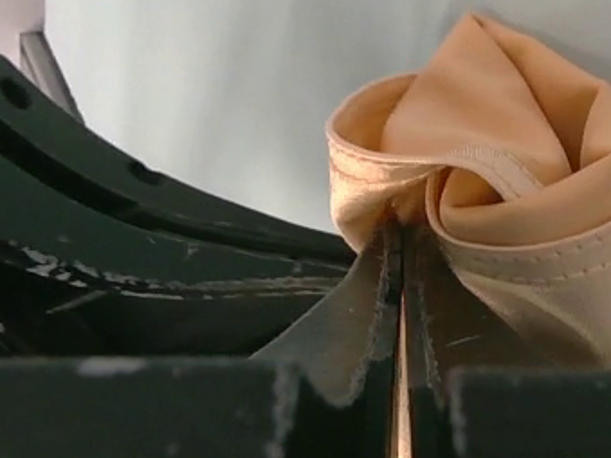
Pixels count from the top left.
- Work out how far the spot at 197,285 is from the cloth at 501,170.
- 0.067 meters
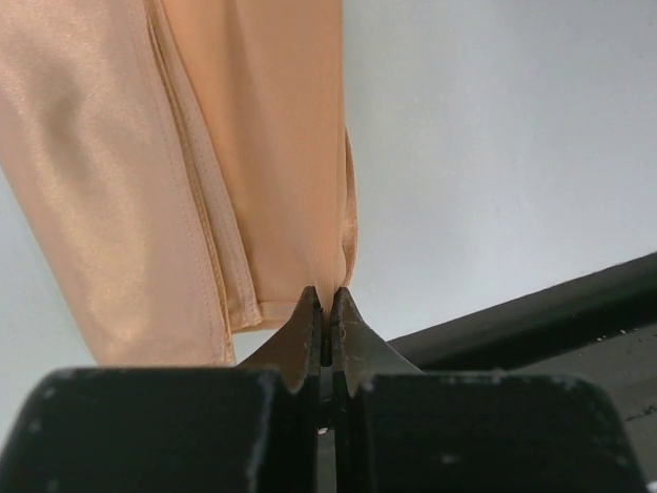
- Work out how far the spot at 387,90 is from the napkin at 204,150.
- 0.081 meters
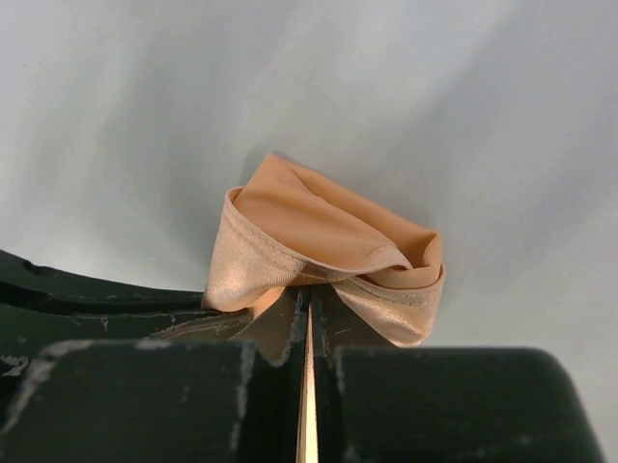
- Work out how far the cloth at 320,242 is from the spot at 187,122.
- 0.087 meters
